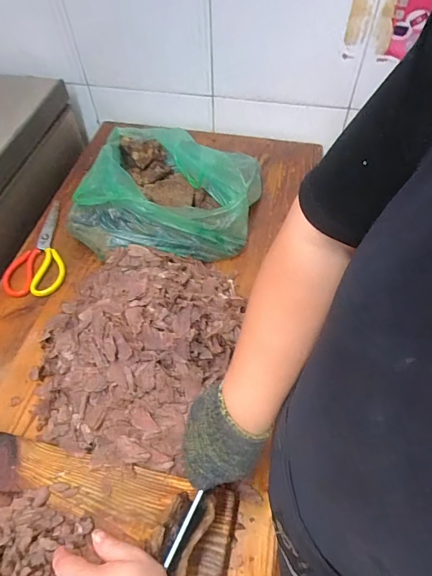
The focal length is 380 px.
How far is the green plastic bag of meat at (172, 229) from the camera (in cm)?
77.8
